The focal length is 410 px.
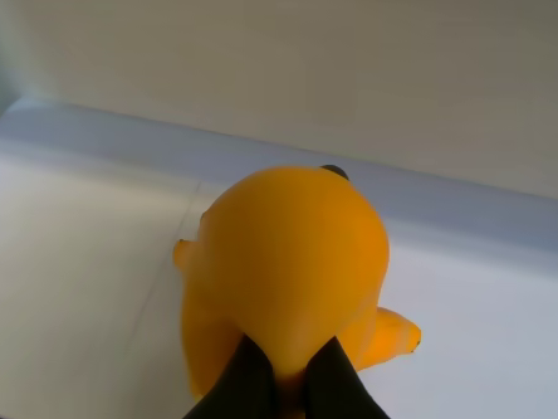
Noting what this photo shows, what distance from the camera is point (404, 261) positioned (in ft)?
0.768

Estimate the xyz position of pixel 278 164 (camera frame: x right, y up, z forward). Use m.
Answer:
(-0.001, 0.030, 0.276)

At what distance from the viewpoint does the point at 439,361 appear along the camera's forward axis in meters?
0.198

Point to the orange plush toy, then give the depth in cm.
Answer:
(288, 262), 9.1 cm

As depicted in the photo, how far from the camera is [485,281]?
228 millimetres

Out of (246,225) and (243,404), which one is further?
(246,225)

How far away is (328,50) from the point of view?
0.227 meters

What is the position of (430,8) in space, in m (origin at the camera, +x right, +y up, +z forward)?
(0.073, 0.097, 0.200)

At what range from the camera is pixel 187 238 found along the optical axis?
235 millimetres

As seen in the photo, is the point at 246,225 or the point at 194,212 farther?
the point at 194,212

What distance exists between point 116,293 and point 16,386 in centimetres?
5.9

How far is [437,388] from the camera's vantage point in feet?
0.623

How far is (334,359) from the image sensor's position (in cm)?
7.8

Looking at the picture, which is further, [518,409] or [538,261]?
[538,261]

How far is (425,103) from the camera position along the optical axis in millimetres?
238

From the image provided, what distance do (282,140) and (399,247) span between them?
0.107 m

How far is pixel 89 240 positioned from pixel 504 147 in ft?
0.826

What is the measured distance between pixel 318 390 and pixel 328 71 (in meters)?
0.199
